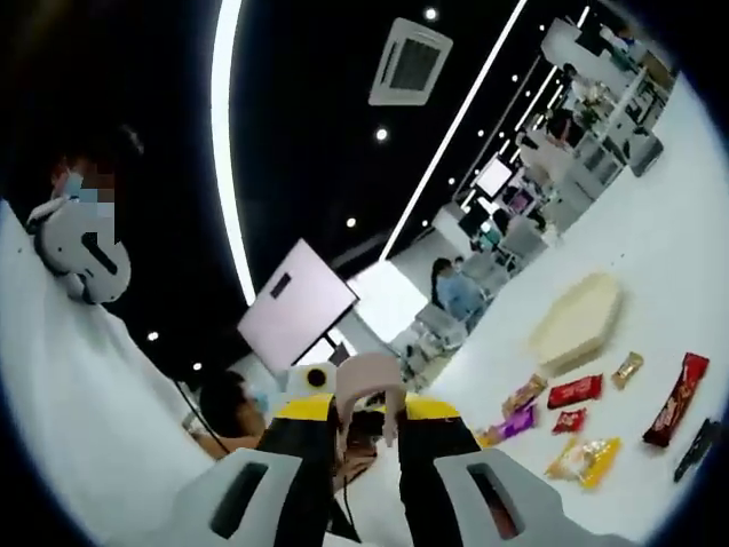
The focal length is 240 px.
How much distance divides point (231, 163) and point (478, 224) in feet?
11.82

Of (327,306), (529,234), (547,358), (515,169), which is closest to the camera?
(547,358)

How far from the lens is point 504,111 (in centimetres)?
392.5

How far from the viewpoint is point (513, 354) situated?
45.5cm

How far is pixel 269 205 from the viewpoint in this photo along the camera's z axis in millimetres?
2614

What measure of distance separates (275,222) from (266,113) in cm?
145.9

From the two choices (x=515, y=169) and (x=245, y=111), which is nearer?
(x=245, y=111)

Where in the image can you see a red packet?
(573, 390)

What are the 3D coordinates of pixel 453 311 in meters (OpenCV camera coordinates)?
(0.761, 0.324, 1.952)

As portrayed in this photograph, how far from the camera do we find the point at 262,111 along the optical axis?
5.360 ft

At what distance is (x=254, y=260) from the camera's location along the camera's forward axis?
3071mm

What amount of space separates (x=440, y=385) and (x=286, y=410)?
74.3 cm

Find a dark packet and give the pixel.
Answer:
[696,448]

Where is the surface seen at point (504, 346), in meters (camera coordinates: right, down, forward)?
(0.365, 0.188, 0.539)

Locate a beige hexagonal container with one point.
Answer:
[576,319]

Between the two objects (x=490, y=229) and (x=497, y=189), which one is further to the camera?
(x=490, y=229)

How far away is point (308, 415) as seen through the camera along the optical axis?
0.257 ft

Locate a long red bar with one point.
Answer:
[675,399]

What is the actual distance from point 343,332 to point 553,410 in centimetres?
495.0

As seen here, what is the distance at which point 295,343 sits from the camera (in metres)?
1.00

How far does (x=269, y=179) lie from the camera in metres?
2.32
